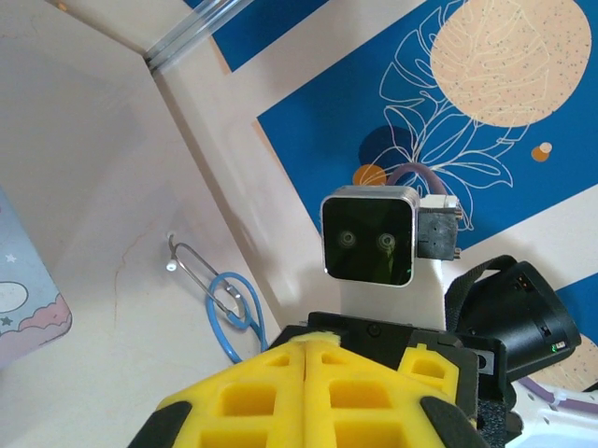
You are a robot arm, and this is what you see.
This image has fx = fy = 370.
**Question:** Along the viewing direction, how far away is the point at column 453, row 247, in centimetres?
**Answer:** About 15.6cm from the camera.

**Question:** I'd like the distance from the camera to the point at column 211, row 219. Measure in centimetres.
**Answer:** Looks like 63.9cm.

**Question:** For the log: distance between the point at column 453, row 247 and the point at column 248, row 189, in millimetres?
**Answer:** 626mm

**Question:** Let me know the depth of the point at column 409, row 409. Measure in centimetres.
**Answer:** It's 6.1cm away.

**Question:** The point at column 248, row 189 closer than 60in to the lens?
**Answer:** Yes

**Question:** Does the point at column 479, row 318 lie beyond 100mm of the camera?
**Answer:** Yes

